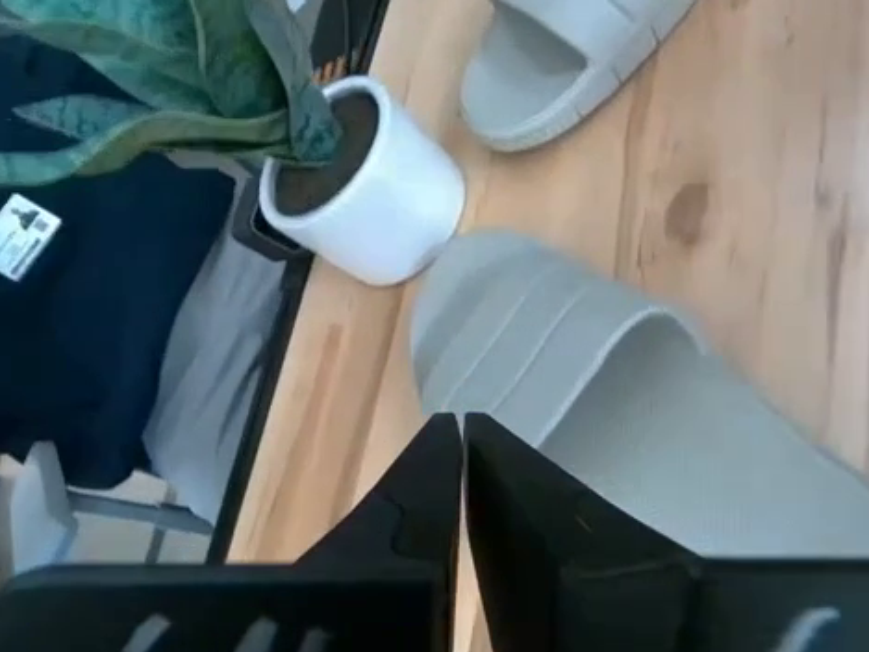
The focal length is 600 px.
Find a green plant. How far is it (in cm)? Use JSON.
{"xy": [204, 58], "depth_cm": 23.2}
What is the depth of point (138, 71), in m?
0.262
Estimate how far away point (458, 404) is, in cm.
23.4
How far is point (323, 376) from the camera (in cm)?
37.5
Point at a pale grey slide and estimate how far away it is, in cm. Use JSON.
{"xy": [564, 47], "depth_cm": 30.2}
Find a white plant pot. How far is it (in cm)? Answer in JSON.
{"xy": [382, 228], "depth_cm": 31.8}
